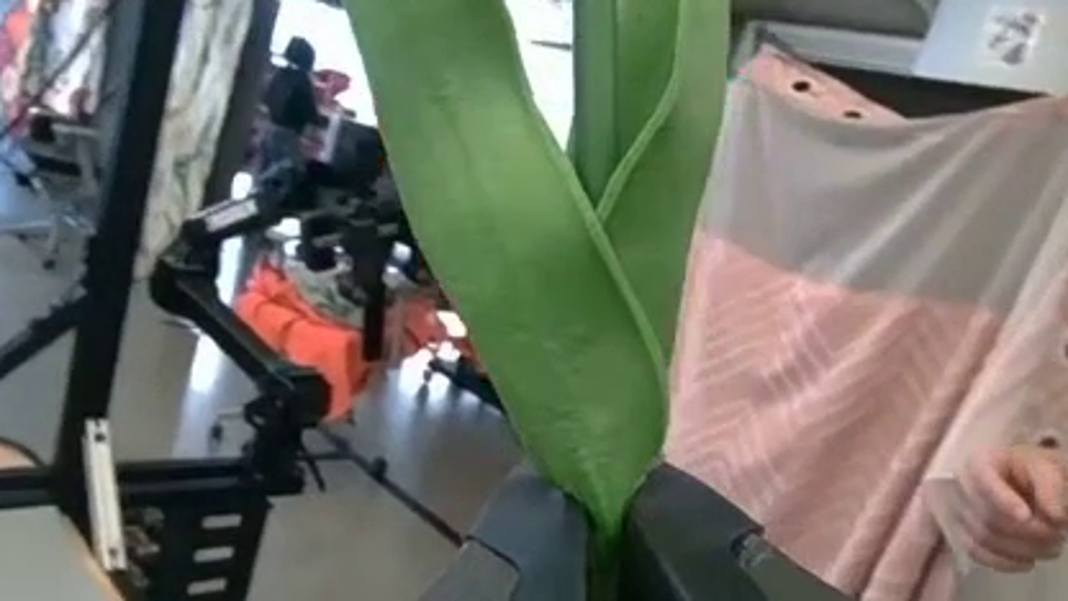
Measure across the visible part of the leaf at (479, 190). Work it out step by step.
Real span ~ 1.8 cm
Edges: (412, 219), (563, 154)
Span in the image = sqrt((563 - 412)**2 + (219 - 154)**2) = 164 px
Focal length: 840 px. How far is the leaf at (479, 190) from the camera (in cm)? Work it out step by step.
Depth = focal length * real span / span in the image = 840 * 1.8 / 164 = 9.2 cm
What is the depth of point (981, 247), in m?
1.703
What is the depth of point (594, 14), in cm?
9.5
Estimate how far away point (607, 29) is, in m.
0.095
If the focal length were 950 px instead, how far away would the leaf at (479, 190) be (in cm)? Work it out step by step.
Depth = focal length * real span / span in the image = 950 * 1.8 / 164 = 10.4 cm
